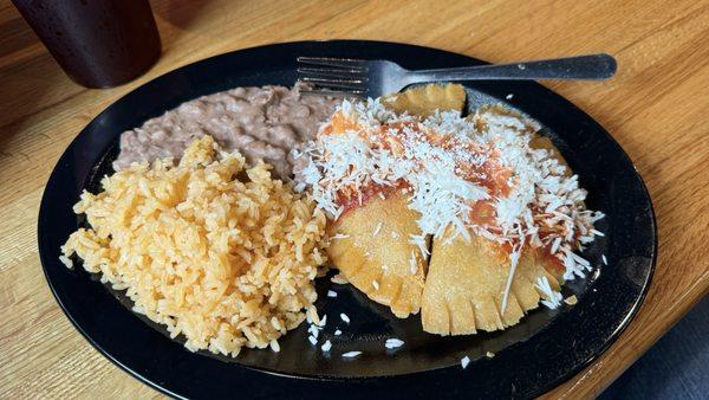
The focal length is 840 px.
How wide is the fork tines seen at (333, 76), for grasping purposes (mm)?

about 22 mm

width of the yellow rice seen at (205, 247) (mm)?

about 121 mm

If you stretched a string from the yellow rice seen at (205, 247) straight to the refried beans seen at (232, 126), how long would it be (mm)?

about 106 mm

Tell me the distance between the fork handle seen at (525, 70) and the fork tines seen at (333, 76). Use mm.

about 117 mm

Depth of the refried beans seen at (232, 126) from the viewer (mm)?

about 478 mm

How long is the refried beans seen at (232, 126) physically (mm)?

about 121 mm

